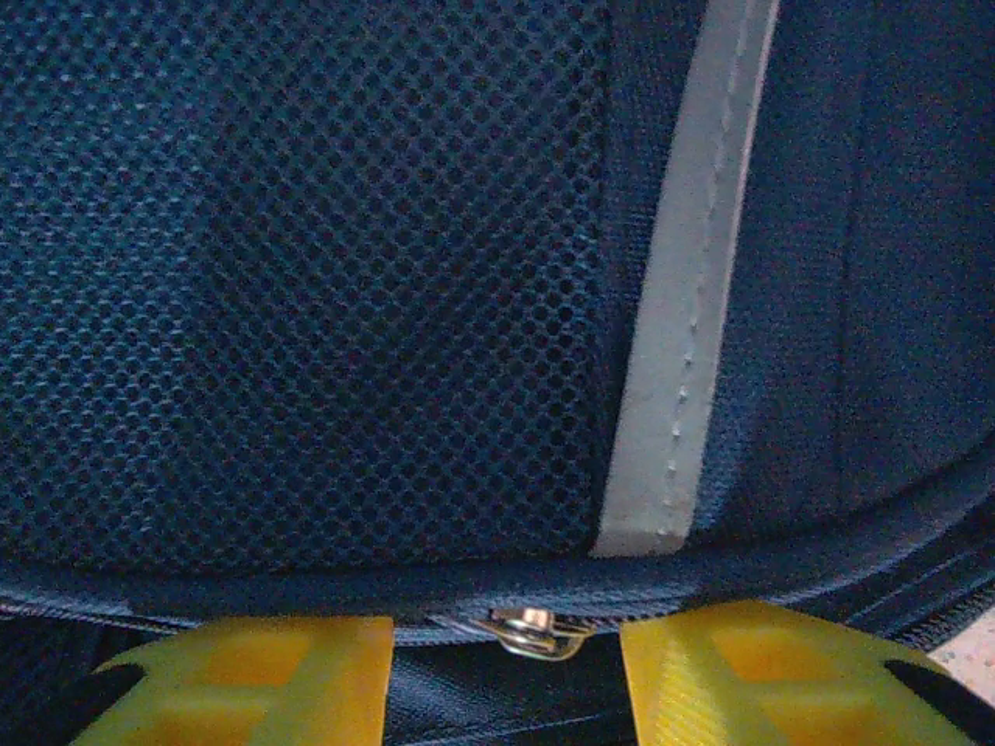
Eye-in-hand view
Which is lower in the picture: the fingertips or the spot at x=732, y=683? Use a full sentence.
The spot at x=732, y=683 is lower in the picture.
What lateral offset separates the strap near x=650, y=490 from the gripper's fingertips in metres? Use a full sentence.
Compared with the fingertips, the strap near x=650, y=490 sits off to the side by 0.017 meters to the right.
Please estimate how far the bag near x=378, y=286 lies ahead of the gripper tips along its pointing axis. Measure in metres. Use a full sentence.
In the pointing direction, the distance still to close between the jaws and the bag is 0.009 meters.
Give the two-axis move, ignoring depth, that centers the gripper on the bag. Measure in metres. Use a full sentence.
To center the bag on the tool axis, the gripper moves 0.017 meters to the left and 0.048 meters up.
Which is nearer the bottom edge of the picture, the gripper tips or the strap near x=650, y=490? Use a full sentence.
The gripper tips are nearer the bottom of the picture than the strap near x=650, y=490.
